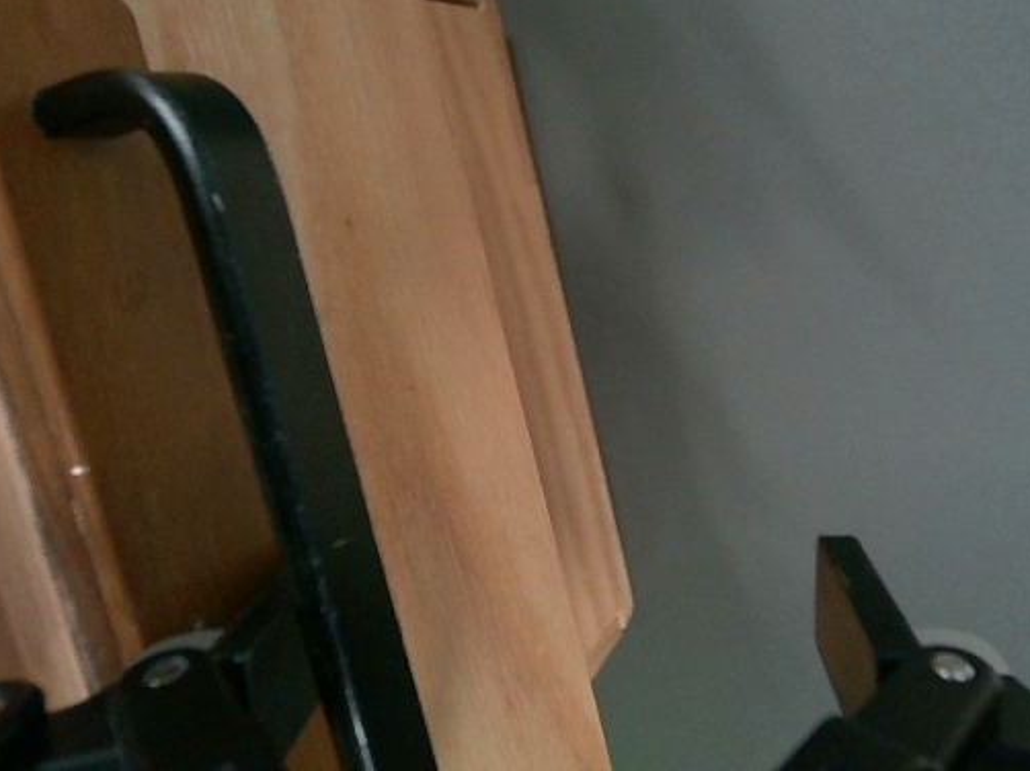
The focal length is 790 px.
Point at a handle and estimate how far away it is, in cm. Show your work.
Position in the image: (197, 124)
Endpoints: (120, 70), (416, 688)
Span in pixels = √((416 - 120)² + (688 - 70)²) = 685 px
True span ≈ 9.7 cm
Depth = focal length · true span / span in pixels = 790 · 9.7 / 685 = 11.2 cm
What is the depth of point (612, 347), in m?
0.40
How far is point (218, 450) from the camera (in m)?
0.14
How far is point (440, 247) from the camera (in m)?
0.21
